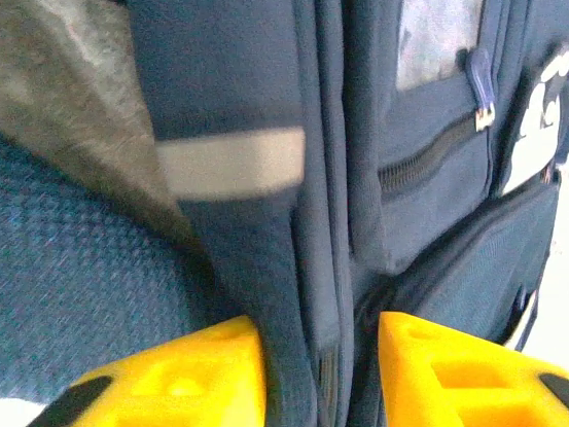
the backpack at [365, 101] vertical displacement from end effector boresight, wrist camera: 3.9 cm up.
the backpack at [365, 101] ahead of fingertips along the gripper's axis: 5.6 cm.
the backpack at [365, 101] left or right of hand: Right.
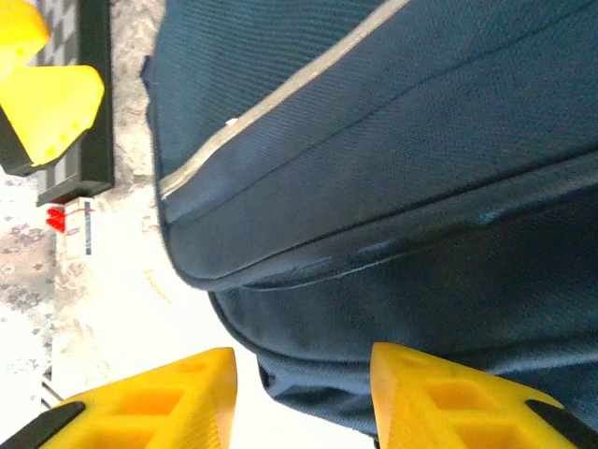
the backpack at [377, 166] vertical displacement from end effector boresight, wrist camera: 4.3 cm up.
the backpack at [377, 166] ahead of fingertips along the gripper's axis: 3.1 cm.
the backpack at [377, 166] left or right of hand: Right.
